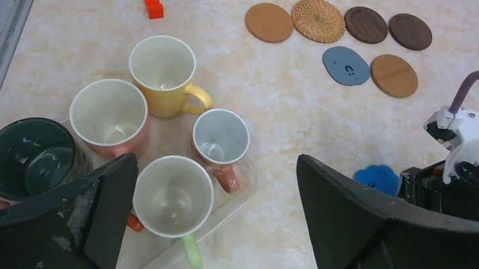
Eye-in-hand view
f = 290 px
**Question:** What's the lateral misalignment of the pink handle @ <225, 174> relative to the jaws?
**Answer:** Right by 1.2 centimeters

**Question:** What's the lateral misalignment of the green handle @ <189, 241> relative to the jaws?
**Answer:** Left by 2.5 centimeters

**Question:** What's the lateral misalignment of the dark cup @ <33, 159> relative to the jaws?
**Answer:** Left by 22.9 centimeters

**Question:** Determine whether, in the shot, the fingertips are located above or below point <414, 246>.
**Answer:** Above

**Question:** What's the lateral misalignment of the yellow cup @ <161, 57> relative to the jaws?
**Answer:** Left by 7.2 centimeters

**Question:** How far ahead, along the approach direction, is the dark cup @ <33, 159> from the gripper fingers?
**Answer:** 11.8 centimeters

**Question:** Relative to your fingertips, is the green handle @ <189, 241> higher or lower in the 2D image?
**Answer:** Lower

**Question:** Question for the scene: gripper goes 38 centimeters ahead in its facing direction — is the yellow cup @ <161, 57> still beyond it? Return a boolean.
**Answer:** False

